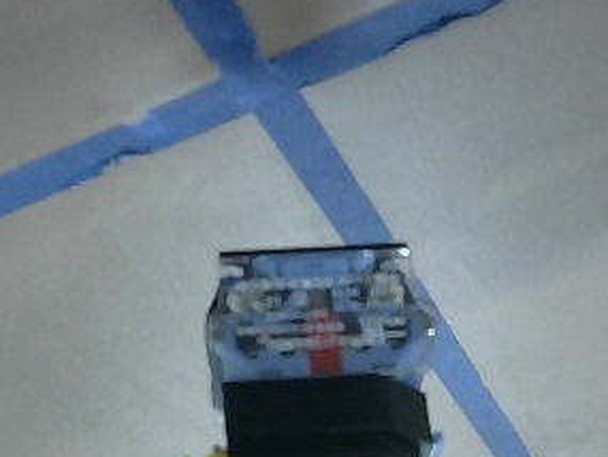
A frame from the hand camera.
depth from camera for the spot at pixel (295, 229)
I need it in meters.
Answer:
0.215 m.
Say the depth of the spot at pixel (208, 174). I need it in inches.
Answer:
7.9 in.
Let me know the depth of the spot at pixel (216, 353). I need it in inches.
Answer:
5.9 in.
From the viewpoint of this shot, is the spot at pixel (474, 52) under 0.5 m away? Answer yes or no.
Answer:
Yes.
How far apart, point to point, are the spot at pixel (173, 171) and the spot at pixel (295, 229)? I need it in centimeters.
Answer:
3.1 cm.
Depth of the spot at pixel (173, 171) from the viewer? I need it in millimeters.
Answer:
199 mm.
